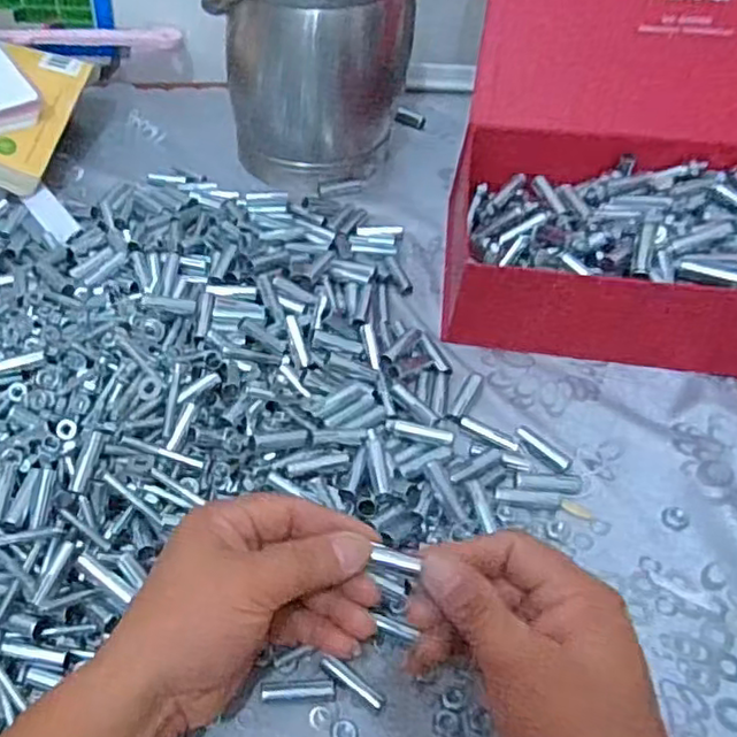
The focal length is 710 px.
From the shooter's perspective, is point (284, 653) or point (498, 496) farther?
point (498, 496)

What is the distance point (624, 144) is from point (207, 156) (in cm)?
36.8

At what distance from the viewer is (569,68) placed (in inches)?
25.12

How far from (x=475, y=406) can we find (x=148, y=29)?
0.554 metres

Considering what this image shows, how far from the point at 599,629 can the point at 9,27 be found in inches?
31.08

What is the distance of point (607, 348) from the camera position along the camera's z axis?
0.608 metres

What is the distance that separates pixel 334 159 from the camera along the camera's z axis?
686 millimetres

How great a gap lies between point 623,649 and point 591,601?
2.1 cm

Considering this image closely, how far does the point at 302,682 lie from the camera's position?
377 mm

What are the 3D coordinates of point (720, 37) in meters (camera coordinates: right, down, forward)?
(0.257, -0.252, 0.638)

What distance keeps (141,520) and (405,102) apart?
54.9 cm

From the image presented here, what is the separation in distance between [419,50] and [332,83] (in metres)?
0.217

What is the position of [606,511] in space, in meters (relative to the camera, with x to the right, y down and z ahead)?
(0.141, 0.091, 0.483)

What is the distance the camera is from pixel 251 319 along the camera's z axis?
51.0cm

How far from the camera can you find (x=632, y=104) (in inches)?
25.34

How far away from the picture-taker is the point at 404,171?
71.3cm

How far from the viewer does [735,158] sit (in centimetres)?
64.4

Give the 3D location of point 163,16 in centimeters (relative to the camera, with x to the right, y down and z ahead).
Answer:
(-22.6, -37.8, 75.6)

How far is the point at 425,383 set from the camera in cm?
52.8
